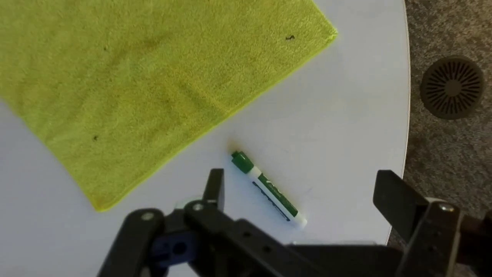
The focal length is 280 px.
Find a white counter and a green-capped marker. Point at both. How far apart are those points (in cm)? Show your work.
White counter: at (346, 112), depth ≈ 33.6 cm
Green-capped marker: at (272, 193), depth ≈ 33.5 cm
Difference across the image ≈ 13.1 cm
Depth difference = 33.6 - 33.5 = 0.1 cm
Distance = sqrt(difference across the image^2 + depth difference^2) = sqrt(13.1^2 + 0.1^2) = 13.1 cm
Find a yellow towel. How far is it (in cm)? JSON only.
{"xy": [153, 85], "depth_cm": 34.3}
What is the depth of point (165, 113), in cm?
34.6
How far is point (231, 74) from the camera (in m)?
0.335
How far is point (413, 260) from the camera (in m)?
0.078
